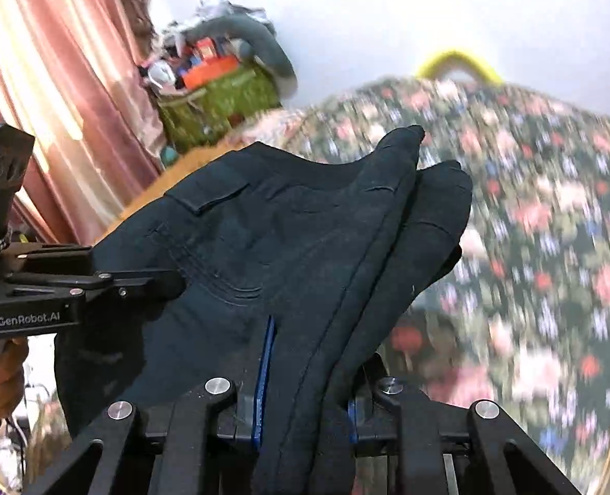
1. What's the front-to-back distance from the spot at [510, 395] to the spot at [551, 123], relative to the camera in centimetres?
18.8 cm
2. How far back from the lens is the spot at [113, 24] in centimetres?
127.9 cm
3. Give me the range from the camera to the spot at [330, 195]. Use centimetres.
18.0 cm
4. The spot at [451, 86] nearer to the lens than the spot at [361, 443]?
No
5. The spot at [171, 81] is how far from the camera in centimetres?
148.5 cm
